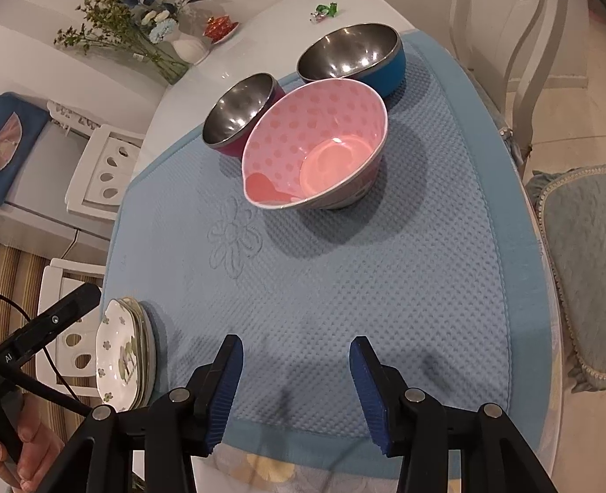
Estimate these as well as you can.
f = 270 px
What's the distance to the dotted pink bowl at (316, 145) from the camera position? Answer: Roughly 27.6 centimeters from the viewpoint.
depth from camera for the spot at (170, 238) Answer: The camera is 39.5 centimeters from the spot at (170, 238).
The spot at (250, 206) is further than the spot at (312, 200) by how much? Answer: Something like 12.7 centimeters.
